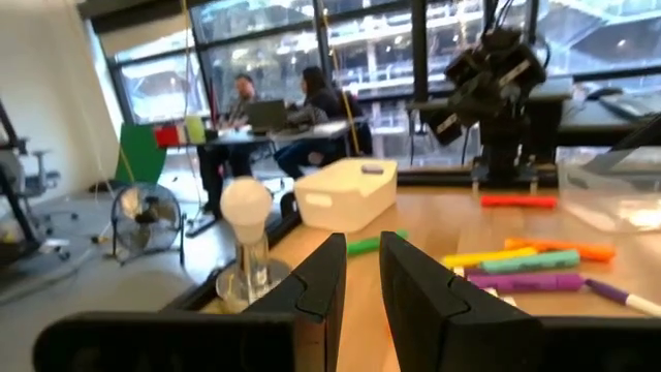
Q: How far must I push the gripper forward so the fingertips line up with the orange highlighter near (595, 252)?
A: around 264 millimetres
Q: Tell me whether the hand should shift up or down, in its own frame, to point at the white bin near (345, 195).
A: down
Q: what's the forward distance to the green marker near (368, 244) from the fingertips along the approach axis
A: around 359 millimetres
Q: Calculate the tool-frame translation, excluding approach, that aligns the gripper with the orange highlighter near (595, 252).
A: 315 millimetres to the right and 159 millimetres down
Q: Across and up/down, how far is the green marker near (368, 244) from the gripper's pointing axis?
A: 42 millimetres to the right and 200 millimetres down
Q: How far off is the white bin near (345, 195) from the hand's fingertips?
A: around 438 millimetres
